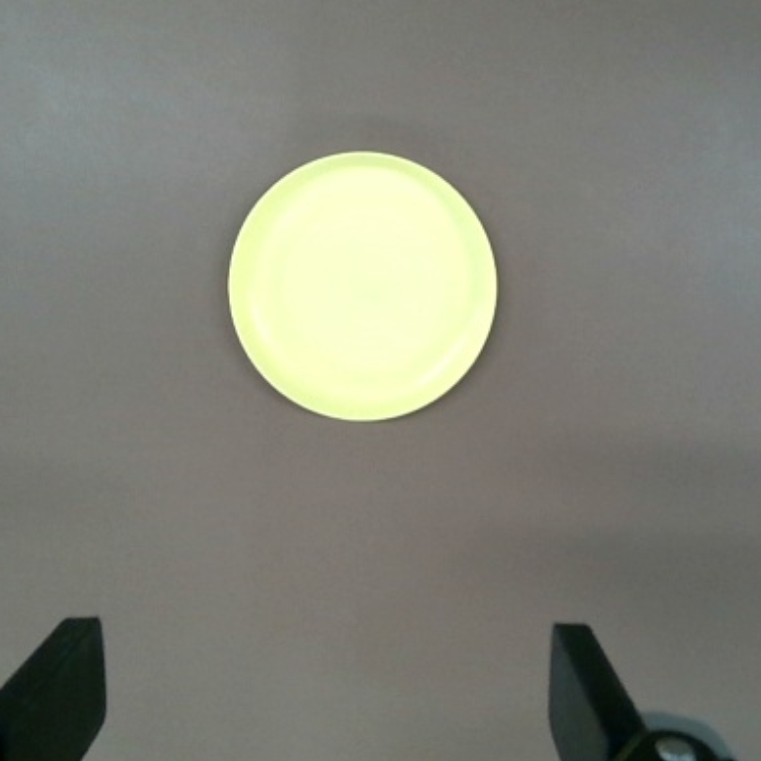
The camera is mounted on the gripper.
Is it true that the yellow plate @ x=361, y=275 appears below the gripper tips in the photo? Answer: No.
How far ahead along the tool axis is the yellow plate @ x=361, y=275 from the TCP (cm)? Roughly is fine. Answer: Something like 38 cm.
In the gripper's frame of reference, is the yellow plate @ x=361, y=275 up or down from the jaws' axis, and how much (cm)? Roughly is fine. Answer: Shift 8 cm up.
